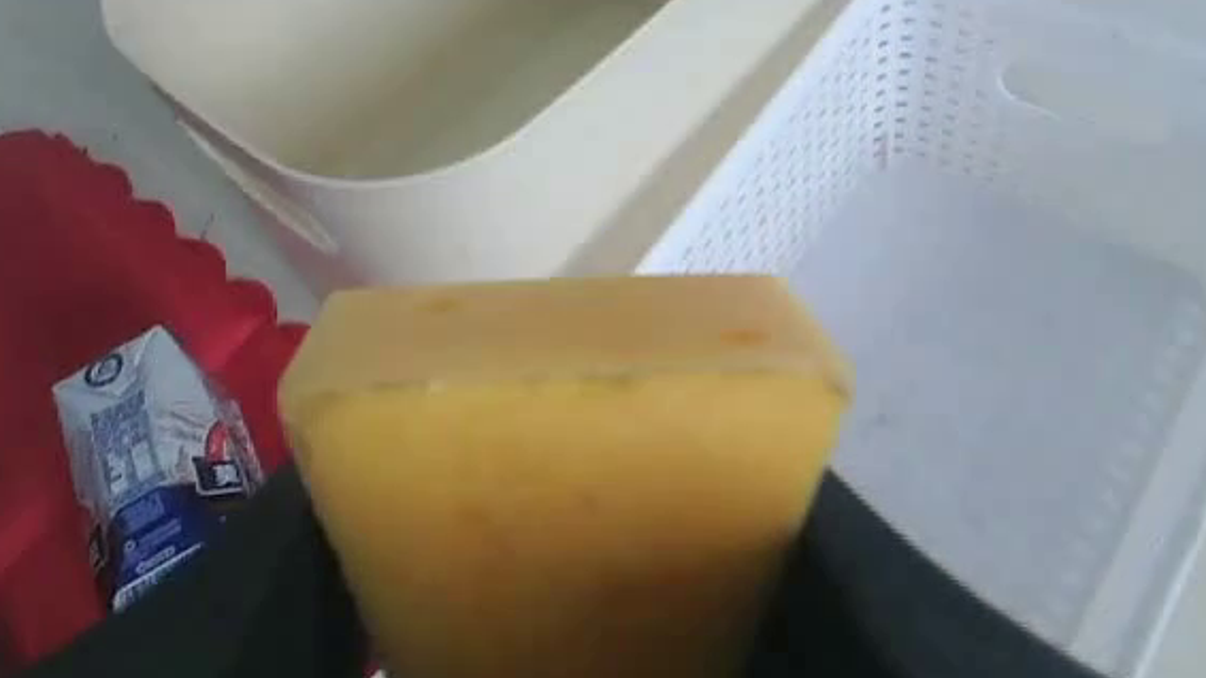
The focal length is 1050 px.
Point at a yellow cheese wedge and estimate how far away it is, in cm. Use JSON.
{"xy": [561, 476], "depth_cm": 8.4}
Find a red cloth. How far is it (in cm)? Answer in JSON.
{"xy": [7, 280], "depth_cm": 45.5}
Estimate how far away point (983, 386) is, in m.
0.35
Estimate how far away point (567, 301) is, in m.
0.09
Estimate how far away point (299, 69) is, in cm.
41.5
